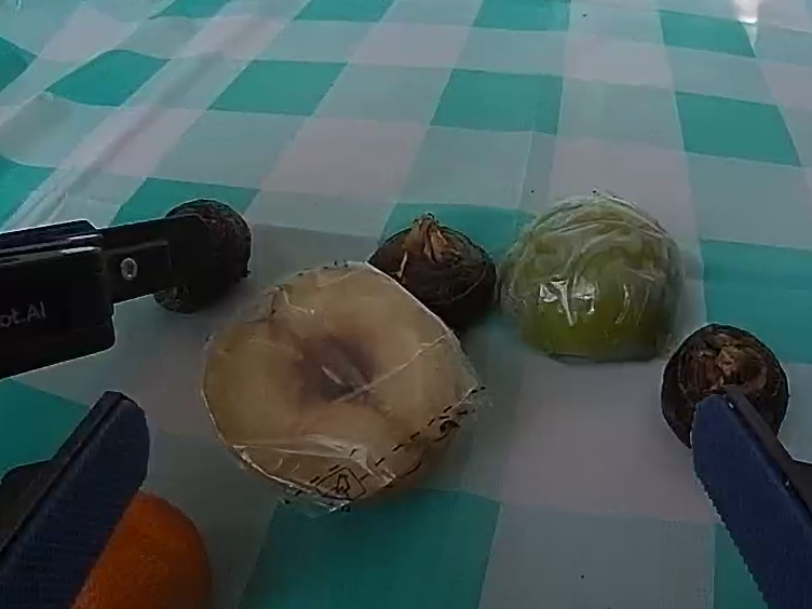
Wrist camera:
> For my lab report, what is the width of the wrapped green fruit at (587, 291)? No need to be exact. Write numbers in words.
five centimetres
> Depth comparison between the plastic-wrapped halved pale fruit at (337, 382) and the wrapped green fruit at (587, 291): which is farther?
the wrapped green fruit
